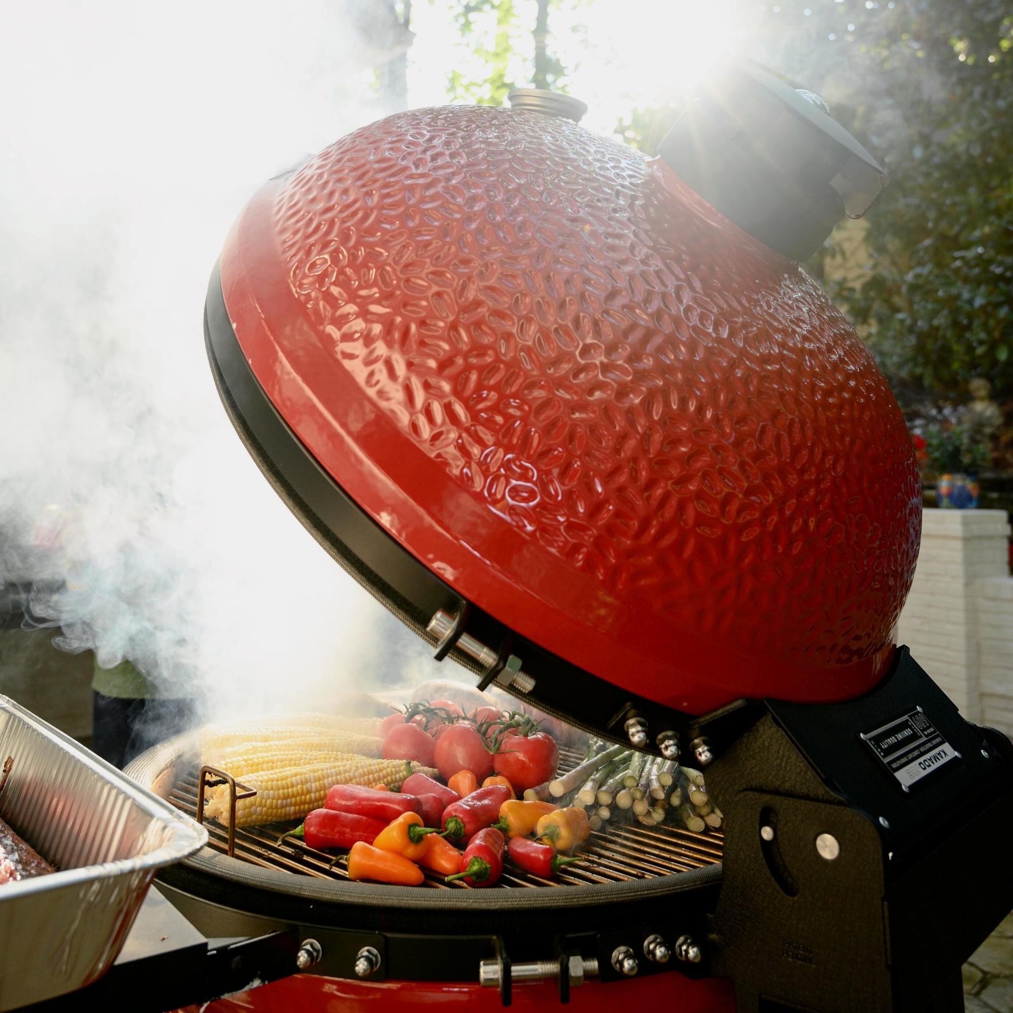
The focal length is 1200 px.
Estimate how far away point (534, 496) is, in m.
0.678
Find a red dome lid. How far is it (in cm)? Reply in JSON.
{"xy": [585, 405], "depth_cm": 68.7}
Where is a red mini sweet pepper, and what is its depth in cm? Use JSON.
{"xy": [335, 828], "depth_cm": 97.2}
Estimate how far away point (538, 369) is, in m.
0.689
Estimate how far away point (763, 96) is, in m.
0.754
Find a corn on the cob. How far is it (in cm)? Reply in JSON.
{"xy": [306, 787], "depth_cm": 104.1}
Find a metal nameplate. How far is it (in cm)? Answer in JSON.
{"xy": [909, 746], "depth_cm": 74.9}
